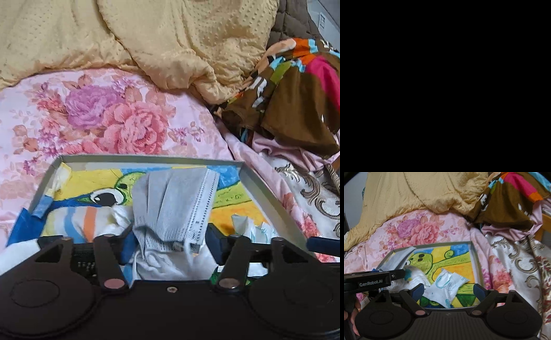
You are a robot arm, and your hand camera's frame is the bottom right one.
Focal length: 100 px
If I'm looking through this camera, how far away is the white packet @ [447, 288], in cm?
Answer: 18.5 centimetres
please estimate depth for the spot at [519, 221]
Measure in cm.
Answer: 21.8 centimetres
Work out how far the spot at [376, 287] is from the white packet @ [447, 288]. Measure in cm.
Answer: 12.8 centimetres
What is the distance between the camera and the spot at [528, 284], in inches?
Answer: 6.2 inches
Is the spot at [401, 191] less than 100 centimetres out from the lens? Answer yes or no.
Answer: yes
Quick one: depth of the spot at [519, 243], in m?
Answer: 0.243 metres
